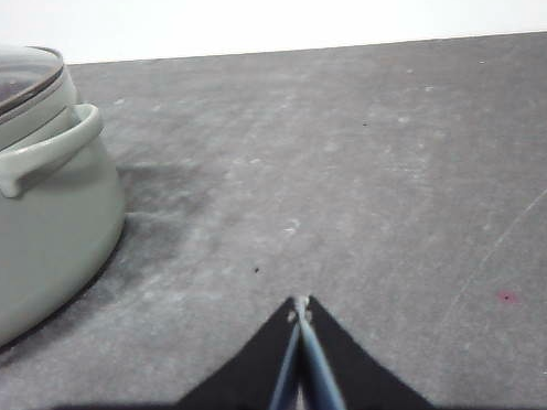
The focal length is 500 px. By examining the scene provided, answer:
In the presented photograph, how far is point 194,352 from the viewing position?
28.9 centimetres

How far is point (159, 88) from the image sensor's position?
2.396ft

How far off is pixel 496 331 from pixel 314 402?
0.19 meters

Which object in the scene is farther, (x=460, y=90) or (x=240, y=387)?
(x=460, y=90)

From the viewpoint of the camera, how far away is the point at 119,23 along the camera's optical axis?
2.870ft

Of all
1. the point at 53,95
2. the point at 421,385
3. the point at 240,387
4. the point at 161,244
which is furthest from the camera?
the point at 161,244

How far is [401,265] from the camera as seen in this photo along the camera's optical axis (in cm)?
31.6

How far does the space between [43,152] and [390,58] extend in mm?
518

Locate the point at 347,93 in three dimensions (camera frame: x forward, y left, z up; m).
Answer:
(0.589, -0.088, 0.133)

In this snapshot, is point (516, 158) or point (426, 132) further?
point (426, 132)

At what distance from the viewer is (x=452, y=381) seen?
0.784 feet

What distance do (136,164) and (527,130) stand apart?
1.238ft

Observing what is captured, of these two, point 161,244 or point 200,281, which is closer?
point 200,281

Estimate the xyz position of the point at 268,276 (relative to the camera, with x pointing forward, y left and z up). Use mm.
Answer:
(333, 3, -48)

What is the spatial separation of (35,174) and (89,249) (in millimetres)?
67

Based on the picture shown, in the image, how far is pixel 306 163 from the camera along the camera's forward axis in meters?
0.46

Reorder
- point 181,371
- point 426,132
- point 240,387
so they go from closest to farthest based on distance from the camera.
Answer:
point 240,387 → point 181,371 → point 426,132

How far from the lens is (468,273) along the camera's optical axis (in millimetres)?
297

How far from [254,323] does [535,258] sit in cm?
17.7

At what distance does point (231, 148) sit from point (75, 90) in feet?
0.62

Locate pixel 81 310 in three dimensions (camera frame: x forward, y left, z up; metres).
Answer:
(0.339, 0.128, -0.070)

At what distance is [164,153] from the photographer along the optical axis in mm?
534

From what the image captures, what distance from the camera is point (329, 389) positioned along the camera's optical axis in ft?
0.28
